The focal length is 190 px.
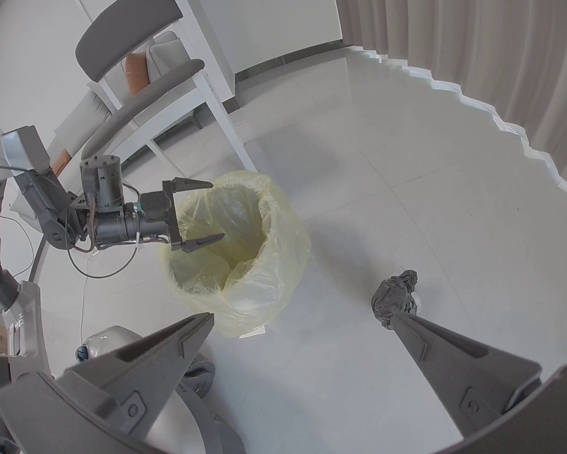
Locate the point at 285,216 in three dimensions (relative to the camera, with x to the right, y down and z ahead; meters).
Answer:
(0.004, -0.016, 0.298)

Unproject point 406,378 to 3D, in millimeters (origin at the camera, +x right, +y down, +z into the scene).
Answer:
(247, 317, 284)

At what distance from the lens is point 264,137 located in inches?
34.12

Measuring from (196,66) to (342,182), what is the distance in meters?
0.505

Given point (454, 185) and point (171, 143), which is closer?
point (454, 185)

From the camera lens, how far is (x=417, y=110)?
2.128 feet

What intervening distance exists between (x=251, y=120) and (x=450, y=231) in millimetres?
1074

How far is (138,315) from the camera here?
1.924ft

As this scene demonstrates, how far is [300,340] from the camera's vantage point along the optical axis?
40.3 centimetres

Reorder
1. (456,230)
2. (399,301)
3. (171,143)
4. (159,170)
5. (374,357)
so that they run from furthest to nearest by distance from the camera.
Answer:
(171,143) → (159,170) → (456,230) → (374,357) → (399,301)

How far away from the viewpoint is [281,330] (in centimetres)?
42.7

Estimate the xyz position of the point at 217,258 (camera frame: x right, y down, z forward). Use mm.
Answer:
(-115, 54, 325)

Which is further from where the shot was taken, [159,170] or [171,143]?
[171,143]

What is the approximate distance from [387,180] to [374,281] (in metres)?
0.316

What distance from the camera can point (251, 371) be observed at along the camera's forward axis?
0.397 meters

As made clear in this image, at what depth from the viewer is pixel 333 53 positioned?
54.92 inches

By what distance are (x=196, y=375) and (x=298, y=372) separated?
22.7 centimetres

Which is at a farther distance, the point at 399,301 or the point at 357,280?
the point at 357,280

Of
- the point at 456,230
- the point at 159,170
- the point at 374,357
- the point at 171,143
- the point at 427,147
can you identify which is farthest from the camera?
the point at 171,143

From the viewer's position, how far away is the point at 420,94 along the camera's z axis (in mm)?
705

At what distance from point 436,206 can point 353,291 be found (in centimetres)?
33.7

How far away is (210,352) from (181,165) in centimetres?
97.6

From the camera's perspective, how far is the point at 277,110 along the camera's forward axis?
98.0cm
